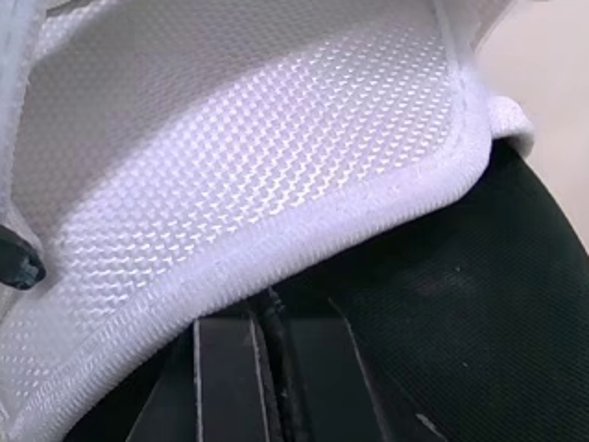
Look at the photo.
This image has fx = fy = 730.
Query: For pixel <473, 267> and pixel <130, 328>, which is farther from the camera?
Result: Pixel <473, 267> is farther.
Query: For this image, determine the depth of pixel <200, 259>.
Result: 8.6 cm.
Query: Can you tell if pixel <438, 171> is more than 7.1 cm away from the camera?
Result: yes
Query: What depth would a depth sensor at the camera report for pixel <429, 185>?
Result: Somewhere near 10.2 cm.
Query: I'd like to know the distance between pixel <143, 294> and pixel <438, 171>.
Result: Best guess: 4.5 cm.
